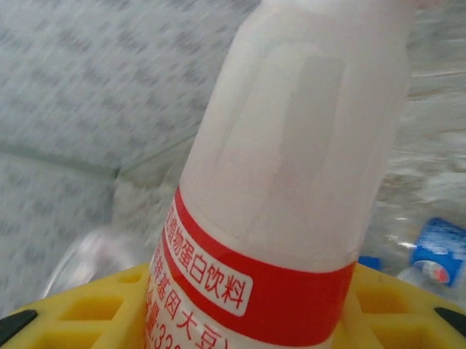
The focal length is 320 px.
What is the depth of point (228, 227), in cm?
5.4
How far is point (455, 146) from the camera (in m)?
0.358
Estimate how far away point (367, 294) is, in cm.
7.1
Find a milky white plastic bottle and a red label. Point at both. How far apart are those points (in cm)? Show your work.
Milky white plastic bottle: pixel (257, 252), depth: about 5.2 cm
Red label: pixel (275, 304), depth: about 5.2 cm
Offset across the image: about 0.9 cm
Depth offset = 5.2 - 5.2 = 0.0 cm
Distance = sqrt(offset across the image^2 + depth offset^2) = sqrt(0.9^2 + 0.0^2) = 0.9 cm
